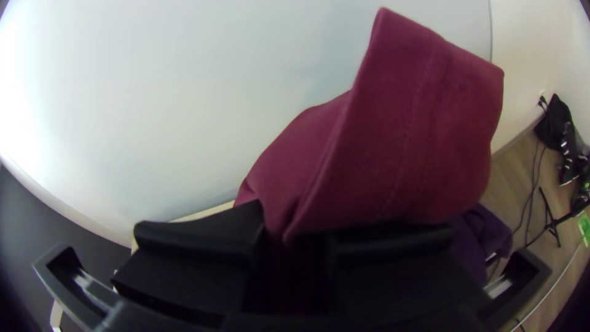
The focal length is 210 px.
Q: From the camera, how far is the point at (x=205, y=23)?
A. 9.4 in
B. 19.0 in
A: A
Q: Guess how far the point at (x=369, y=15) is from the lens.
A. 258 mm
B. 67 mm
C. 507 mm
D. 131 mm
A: A
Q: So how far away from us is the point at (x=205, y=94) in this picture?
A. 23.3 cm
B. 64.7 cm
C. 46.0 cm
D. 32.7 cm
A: D
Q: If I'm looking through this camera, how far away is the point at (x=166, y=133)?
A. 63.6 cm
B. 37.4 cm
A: B
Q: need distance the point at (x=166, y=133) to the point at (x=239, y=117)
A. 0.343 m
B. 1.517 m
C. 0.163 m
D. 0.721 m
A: C
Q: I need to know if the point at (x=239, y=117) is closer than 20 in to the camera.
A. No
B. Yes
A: B
